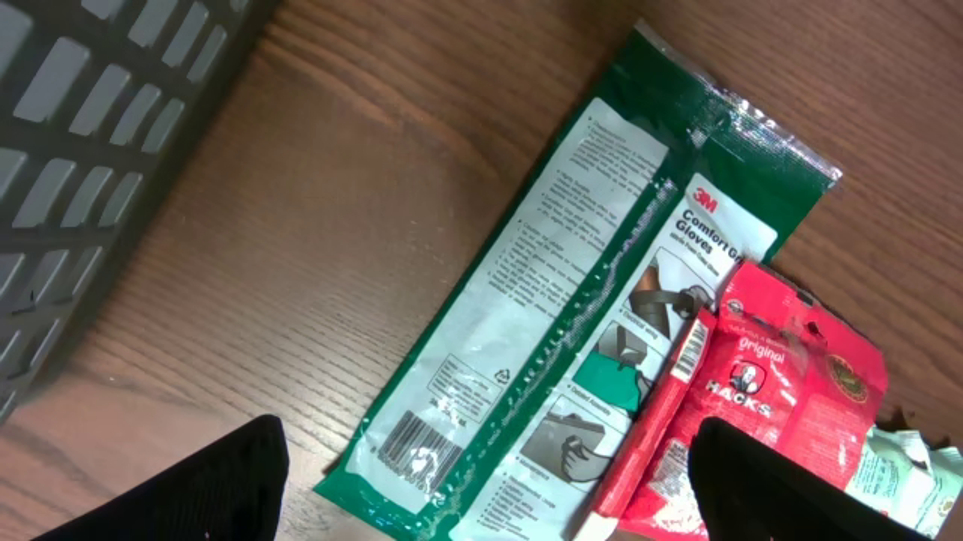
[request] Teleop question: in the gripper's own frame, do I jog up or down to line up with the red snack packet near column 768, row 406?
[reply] down
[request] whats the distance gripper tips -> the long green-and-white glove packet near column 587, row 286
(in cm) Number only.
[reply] 17.4
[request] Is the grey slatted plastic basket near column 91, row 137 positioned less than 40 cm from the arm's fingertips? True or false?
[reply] true
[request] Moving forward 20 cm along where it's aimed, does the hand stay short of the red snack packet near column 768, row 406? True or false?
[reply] false
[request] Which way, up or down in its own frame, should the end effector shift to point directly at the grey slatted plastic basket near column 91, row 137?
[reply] up
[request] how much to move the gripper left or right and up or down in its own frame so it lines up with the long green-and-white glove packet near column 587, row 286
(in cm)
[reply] right: 5.5, then down: 4.9
